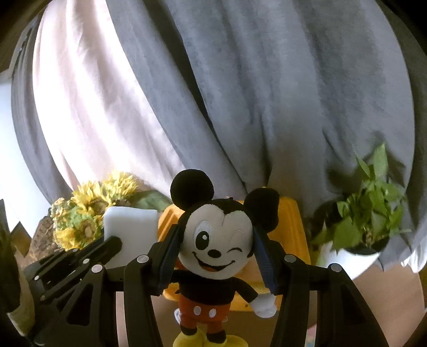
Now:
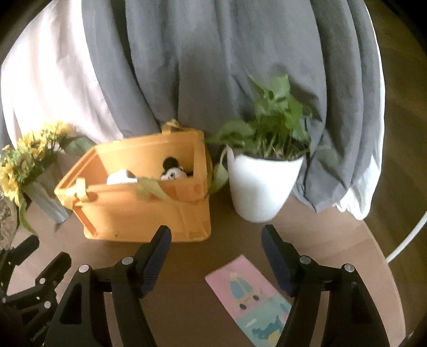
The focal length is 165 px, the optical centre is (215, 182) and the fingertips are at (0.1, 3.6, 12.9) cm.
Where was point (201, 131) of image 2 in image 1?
[294, 201]
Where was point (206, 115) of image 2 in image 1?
[299, 183]
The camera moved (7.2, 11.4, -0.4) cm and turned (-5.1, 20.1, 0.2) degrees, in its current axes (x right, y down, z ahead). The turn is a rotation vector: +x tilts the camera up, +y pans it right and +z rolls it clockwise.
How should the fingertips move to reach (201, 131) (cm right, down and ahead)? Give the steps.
In image 1: (294, 201)
Lens distortion: small
With the camera's turn undone = (294, 201) rotated by (5.1, -20.1, -0.2) degrees = (231, 185)
Shift in y = 185 - 131 = 54 px
Pixels from centre = 185 - 182 = 3 px
Depth = (focal length × move down - pixels from centre × move ahead) / shift = (165 × 11.4 - 3 × (-0.4)) / 54 = (1881 - (-1.2)) / 54 = 1882.2 / 54 = 34.9 cm
Right of the camera ≈ -3.0 cm
Down from the camera ≈ -11.2 cm
Offset = (right, down, depth) - fingertips = (-3.0, -11.2, 34.9) - (0.1, 3.6, 12.9) = (-3.1, -14.8, 22.0) cm
Would closing now pinch that exact spot? no
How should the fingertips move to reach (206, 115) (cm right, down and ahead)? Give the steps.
In image 1: (299, 183)
Lens distortion: too large to triangulate
Depth by eye ≈ 31.4 cm
Right of the camera ≈ -1.9 cm
Down from the camera ≈ -13.6 cm
Offset = (right, down, depth) - fingertips = (-1.9, -13.6, 31.4) - (0.1, 3.6, 12.9) = (-2.0, -17.2, 18.5) cm
Would closing now pinch that exact spot? no
